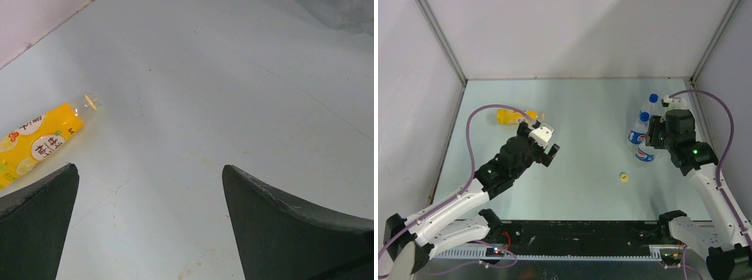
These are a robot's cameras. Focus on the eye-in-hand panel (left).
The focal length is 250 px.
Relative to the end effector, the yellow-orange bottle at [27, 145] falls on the left.
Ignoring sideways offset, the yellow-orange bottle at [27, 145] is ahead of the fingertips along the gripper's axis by 5.9 inches.
